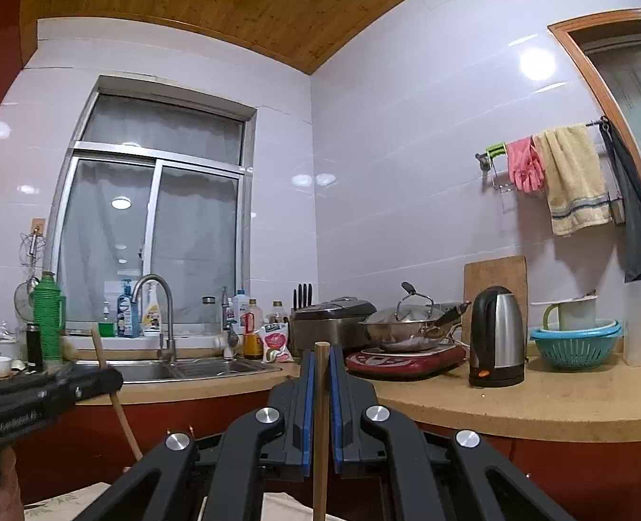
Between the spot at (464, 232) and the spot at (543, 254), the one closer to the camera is the spot at (543, 254).
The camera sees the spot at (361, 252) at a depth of 150 cm.
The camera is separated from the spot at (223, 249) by 162 cm.
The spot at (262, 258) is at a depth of 158 cm.
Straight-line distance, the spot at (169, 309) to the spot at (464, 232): 125 cm.
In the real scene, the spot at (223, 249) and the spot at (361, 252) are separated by 78 cm, point to point.
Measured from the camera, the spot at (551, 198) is 71 cm away.
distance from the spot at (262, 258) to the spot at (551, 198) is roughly 139 cm
